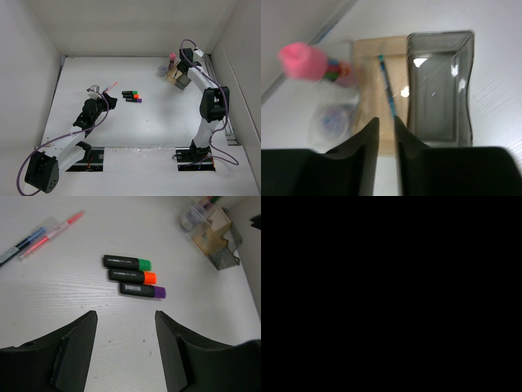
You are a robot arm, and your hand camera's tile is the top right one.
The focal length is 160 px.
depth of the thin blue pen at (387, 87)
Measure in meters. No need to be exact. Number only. 0.29
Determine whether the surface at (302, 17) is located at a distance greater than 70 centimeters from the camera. No
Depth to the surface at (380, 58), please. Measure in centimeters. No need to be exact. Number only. 29
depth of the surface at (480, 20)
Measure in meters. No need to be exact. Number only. 0.25
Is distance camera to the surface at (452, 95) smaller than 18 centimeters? No
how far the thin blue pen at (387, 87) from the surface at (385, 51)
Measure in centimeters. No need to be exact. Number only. 6
